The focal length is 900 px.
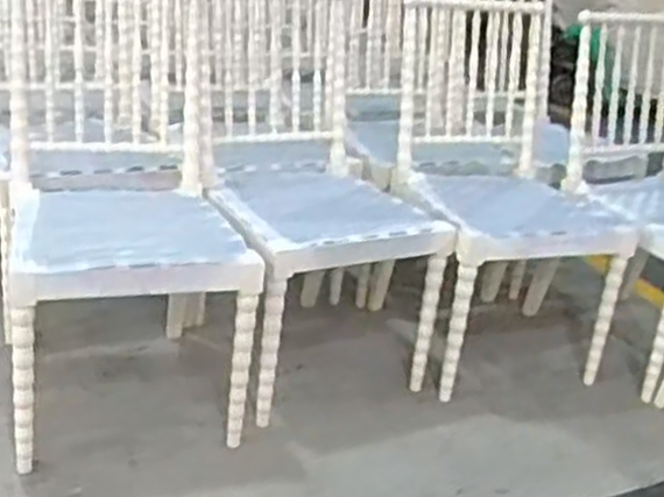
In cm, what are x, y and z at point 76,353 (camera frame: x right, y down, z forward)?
(-62.6, 25.7, 219.8)

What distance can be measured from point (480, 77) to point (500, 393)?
866mm

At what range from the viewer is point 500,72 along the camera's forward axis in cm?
249.5

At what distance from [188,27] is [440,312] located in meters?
0.878

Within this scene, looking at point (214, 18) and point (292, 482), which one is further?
point (214, 18)

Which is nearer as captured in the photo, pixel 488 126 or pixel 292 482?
pixel 292 482

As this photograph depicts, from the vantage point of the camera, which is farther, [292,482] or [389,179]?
[389,179]

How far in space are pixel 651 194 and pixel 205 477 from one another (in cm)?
141.1

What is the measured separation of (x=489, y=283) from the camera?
2629mm

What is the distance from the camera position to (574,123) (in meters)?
2.446

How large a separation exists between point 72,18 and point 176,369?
0.863 m

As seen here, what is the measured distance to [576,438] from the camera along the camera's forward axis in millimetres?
2145

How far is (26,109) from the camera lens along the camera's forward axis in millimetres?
1955

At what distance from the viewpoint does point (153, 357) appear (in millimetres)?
2228

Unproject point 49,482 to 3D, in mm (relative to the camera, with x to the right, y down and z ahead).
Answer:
(-547, 453, 1741)

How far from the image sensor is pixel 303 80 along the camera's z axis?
2.251m

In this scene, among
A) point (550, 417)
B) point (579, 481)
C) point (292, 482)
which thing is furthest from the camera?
point (550, 417)

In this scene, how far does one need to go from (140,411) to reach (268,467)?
30.3 centimetres

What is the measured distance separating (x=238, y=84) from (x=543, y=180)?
905 mm

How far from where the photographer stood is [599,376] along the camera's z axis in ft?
7.529

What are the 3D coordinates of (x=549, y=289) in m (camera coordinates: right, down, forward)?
(0.633, 0.119, 2.630)

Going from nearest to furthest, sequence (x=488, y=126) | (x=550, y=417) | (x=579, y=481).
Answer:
(x=579, y=481), (x=550, y=417), (x=488, y=126)

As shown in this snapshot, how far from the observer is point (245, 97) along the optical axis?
216.2cm
